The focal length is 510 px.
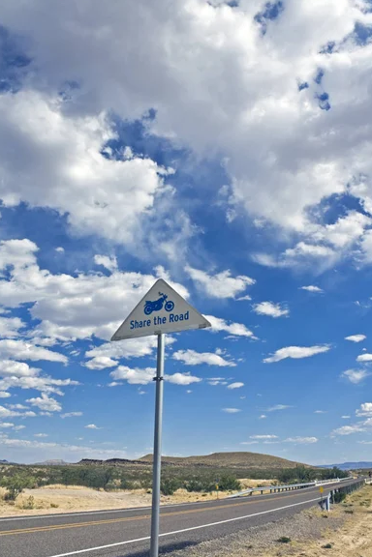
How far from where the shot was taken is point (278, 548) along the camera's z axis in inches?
570

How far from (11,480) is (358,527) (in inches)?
909

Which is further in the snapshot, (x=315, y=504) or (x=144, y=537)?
(x=315, y=504)

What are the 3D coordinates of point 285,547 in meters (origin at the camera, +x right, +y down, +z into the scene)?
(2.90, 7.89, 14.71)

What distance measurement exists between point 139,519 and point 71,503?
33.7 ft

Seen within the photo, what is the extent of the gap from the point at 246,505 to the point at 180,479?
27889 mm

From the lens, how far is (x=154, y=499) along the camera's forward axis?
5.17 meters

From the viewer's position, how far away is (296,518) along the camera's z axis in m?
23.1

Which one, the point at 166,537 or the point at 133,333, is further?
the point at 166,537

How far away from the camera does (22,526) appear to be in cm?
1646

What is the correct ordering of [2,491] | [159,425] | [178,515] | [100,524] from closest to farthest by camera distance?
1. [159,425]
2. [100,524]
3. [178,515]
4. [2,491]

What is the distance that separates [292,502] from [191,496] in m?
9.22

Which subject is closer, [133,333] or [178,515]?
[133,333]

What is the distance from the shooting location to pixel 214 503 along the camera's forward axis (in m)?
32.6

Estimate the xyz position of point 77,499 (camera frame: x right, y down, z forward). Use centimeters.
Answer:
(-677, 1378, 3138)

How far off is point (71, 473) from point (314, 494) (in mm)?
22416

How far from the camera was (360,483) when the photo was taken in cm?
6613

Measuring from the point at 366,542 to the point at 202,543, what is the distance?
22.0 feet

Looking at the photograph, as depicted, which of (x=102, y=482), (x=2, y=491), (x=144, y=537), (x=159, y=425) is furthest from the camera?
(x=102, y=482)

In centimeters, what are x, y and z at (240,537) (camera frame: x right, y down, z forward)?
(177, 842, 1634)

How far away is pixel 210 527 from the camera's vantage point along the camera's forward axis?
18776 millimetres

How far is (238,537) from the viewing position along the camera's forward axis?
53.5ft

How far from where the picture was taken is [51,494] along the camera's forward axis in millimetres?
33424
